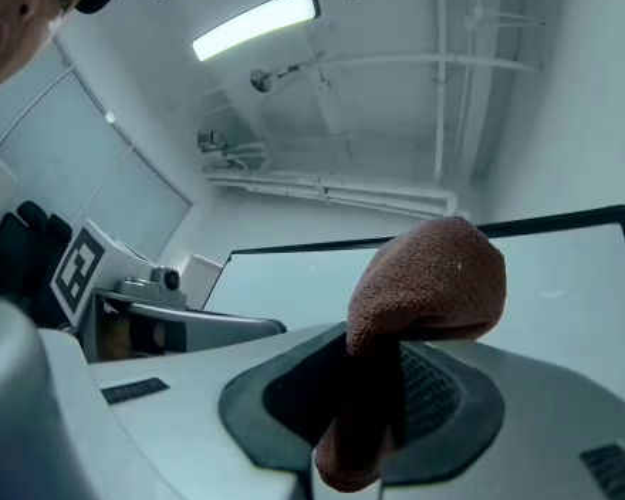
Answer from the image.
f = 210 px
Prompt: Along the camera's depth axis, how much farther is pixel <247, 152> than pixel <351, 120> in metres?
Response: Around 0.59 m, I think.

Prompt: Which object lies further away from the lens, pixel <198, 149> or pixel <357, 137>?
Response: That's pixel <198, 149>.

Prompt: How far back from the lens is pixel <487, 188> in metres?
Response: Maybe 1.72 m.

Prompt: Pixel <247, 152> from pixel <487, 188>, distance in metres?
Response: I get 3.04 m.

Prompt: Give the 3D distance separating pixel <402, 122> and pixel <351, 120>. (in metres)
Response: It comes to 0.61 m.

Prompt: What's the camera's distance to pixel <402, 122> in metres?
Response: Looks like 1.92 m.

Prompt: how far away is pixel <365, 81> from the camera in this shot
(in metres)
Response: Its depth is about 1.70 m.

